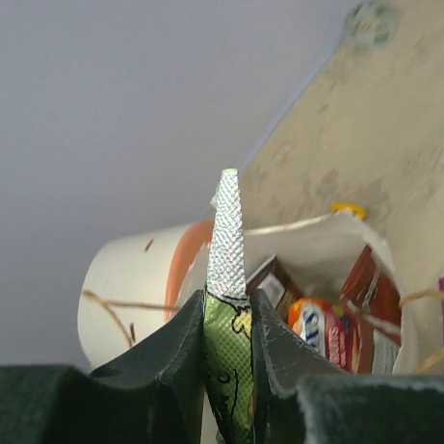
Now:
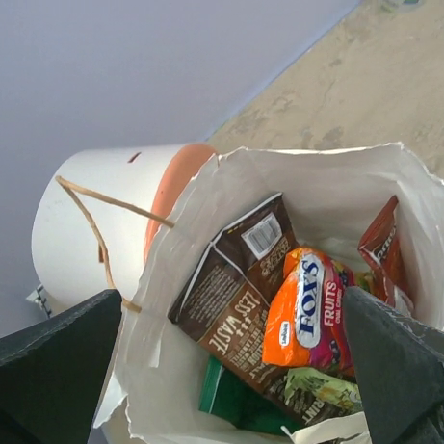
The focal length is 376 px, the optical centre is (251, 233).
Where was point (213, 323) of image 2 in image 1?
hidden
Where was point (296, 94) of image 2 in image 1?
[291, 145]
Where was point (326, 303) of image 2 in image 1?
[330, 348]
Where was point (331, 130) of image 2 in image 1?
[328, 173]
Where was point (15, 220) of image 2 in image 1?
[66, 303]
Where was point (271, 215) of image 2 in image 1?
[270, 275]
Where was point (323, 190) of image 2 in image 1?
[307, 249]
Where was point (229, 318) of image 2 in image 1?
hidden
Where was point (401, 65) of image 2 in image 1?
[382, 101]
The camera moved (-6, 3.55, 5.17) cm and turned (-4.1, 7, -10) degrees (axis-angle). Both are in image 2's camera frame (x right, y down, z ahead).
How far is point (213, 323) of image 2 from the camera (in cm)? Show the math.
Match in image 1: hidden, so can't triangulate
Depth by eye ≈ 35.0 cm
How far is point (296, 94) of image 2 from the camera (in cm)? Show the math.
Match in image 1: (291, 145)
Lens distortion: small
With the camera's turn undone = (291, 145) rotated by (4.1, -7, 10) degrees = (263, 121)
Parallax in x = 263 - 296 = -33 px
Pixels from centre = 263 - 251 = 12 px
Depth = (focal length * move right - pixels from centre * move ahead) / parallax = (376 * (-6) - 12 * 5.17) / (-33) = (-2256 - 62.04) / (-33) = -2318.04 / (-33) = 70.2 cm
